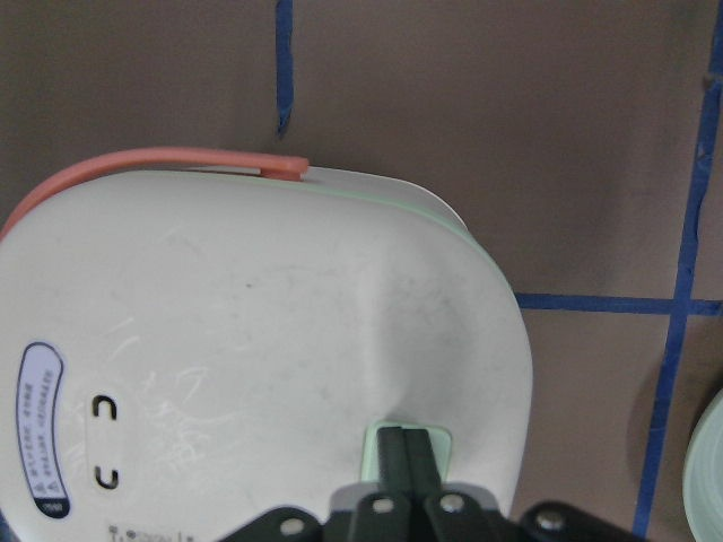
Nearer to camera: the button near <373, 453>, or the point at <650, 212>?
The button near <373, 453>

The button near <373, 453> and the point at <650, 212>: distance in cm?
24.1 cm

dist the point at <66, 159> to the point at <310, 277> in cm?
26.9 cm

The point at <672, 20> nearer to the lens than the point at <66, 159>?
Yes

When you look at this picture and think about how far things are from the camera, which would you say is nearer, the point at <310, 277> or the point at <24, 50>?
The point at <310, 277>

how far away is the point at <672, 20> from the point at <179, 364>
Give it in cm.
30.2 cm

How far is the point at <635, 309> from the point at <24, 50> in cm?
41.0 cm

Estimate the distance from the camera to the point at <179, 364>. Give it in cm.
15.4 cm

